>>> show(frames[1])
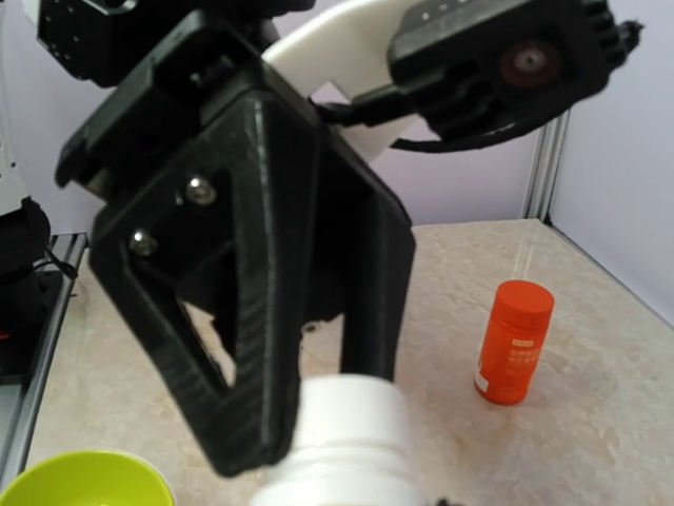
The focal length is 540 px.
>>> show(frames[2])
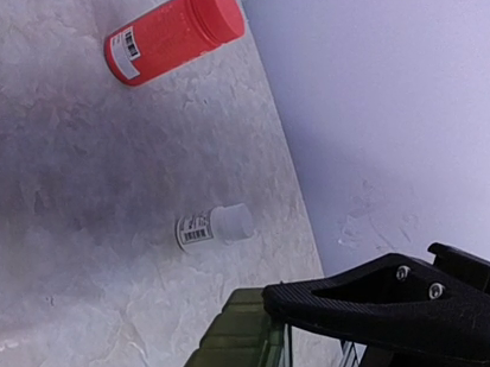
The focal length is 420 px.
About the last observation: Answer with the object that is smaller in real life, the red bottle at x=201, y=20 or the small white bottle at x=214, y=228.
small white bottle
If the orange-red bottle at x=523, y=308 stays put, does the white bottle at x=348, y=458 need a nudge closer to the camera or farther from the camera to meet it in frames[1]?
farther
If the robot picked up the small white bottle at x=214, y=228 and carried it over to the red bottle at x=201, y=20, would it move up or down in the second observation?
up
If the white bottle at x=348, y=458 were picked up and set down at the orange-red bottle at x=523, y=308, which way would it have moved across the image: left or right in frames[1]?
right
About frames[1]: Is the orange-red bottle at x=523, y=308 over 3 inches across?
No
